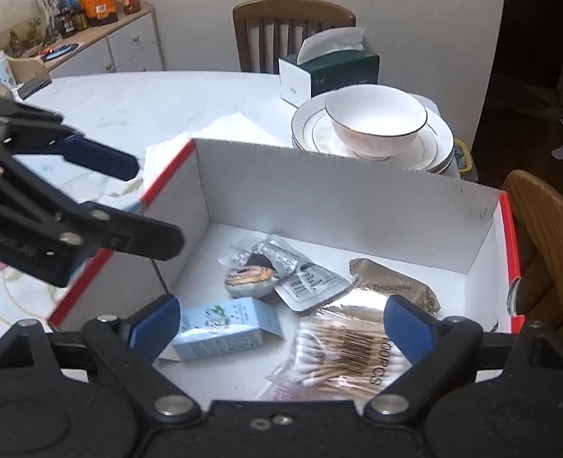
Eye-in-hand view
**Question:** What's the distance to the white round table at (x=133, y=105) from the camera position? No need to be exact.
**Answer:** 0.62 m

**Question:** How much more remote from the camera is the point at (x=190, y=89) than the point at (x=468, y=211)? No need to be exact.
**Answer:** 0.37 m

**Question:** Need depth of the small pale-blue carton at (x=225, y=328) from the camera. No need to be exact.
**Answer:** 0.27 m

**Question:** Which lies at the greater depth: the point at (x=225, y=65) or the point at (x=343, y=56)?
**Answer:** The point at (x=225, y=65)

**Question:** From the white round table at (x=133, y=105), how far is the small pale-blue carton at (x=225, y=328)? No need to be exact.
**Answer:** 0.52 m

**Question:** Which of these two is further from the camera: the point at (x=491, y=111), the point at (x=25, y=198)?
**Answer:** The point at (x=491, y=111)

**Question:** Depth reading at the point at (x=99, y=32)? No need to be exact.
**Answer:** 1.00 m

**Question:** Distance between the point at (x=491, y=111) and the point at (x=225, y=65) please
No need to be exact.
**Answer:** 1.71 m

